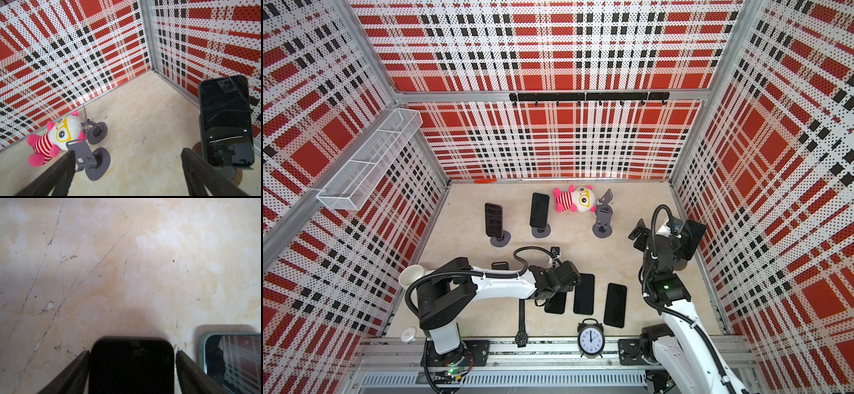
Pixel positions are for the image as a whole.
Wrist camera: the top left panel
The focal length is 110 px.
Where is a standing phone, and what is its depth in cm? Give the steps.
Pixel: (226, 122)
Opposite edges: (222, 77), (229, 166)
Span in pixels = sqrt((229 - 222)^2 + (166 - 77)^2) = 89 px
True span ≈ 14.4 cm
Distance from the camera = focal length * true span / span in pixels = 110 * 14.4 / 89 = 17.8 cm
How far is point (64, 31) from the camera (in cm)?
42.5
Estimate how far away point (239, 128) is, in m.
0.18
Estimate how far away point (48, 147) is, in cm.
37.6
